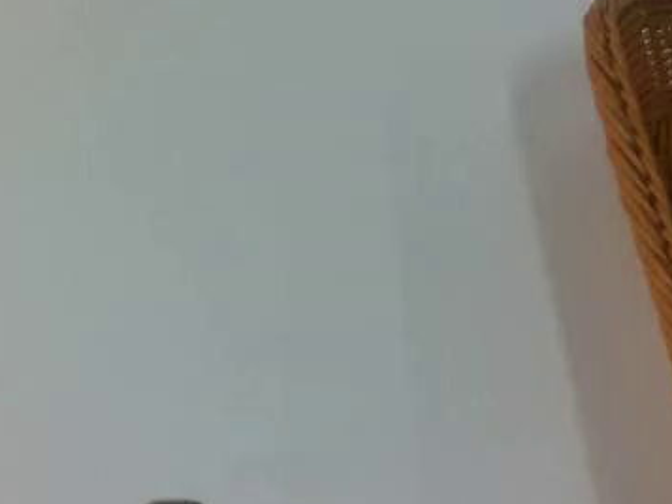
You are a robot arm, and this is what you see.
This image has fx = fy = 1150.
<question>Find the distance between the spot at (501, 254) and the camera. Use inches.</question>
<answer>Maybe 20.1 inches.</answer>
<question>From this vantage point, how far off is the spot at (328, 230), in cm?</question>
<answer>It's roughly 52.1 centimeters from the lens.</answer>
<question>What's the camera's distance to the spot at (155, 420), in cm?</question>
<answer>Roughly 45.6 centimeters.</answer>
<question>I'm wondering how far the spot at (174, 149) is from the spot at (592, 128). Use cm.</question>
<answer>They're about 19.9 centimeters apart.</answer>
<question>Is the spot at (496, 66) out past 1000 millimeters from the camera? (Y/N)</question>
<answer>N</answer>
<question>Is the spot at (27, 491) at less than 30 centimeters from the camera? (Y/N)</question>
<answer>N</answer>
